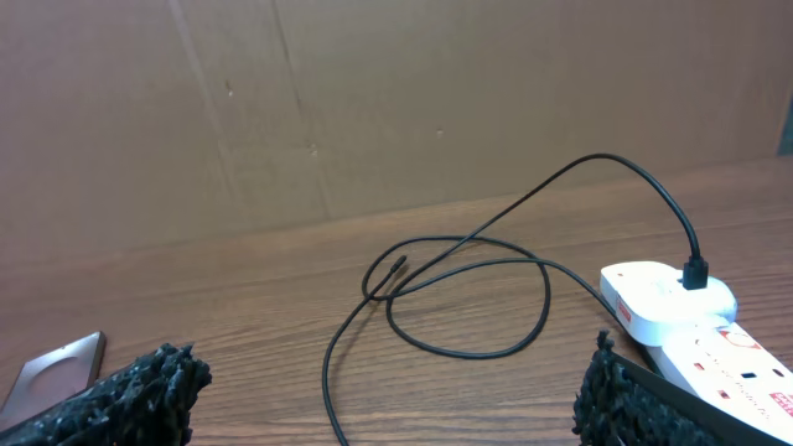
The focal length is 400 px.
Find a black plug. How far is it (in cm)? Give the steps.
Pixel: (695, 268)
Opposite edges: (695, 258), (695, 289)
Apparent size = 289 - 258 = 31 px
Real size ≈ 2.3 cm
Distance from the camera = focal length × real size / apparent size = 400 × 2.3 / 31 = 29.7 cm
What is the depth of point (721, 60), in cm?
53.3
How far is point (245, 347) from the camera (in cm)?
40.4
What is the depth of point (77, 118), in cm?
62.0
